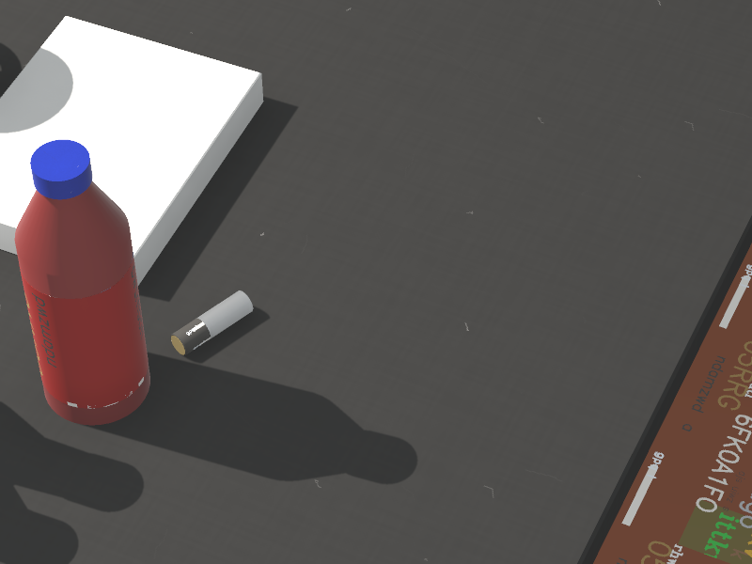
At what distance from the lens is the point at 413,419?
121.7 cm

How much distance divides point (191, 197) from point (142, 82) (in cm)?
9.2

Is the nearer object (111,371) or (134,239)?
(111,371)

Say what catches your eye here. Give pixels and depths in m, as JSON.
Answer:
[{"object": "box", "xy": [125, 124], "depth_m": 1.340}]

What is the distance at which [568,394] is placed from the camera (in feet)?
4.029

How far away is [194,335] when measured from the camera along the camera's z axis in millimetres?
1243

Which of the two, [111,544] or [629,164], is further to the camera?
[629,164]

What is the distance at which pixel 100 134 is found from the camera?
1334 mm

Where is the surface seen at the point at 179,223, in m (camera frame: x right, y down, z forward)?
(-0.118, -0.035, 1.316)

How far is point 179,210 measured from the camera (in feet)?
4.296

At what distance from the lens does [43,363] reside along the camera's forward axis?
3.917 ft

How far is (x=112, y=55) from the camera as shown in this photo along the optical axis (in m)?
1.381

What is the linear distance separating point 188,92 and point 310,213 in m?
0.114

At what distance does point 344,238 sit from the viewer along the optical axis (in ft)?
4.297

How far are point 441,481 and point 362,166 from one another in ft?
0.805

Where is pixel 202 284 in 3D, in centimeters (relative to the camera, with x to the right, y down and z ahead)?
(-10.2, 0.1, 128.6)

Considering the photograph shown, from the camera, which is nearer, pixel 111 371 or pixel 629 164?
pixel 111 371

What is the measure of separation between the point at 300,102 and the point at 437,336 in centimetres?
21.2
